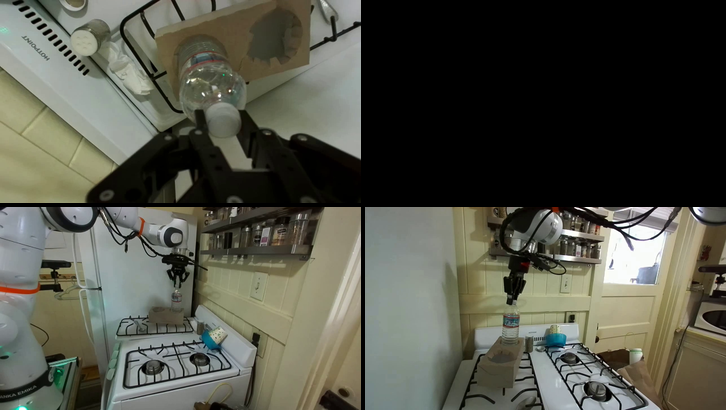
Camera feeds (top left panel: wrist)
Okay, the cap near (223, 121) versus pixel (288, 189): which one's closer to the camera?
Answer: pixel (288, 189)
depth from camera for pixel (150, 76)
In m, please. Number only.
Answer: 0.423
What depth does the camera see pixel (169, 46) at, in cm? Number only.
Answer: 30.1
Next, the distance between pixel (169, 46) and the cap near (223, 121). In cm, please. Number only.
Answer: 18.0
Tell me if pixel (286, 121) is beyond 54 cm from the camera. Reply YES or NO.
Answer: NO
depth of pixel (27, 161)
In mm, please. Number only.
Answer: 277
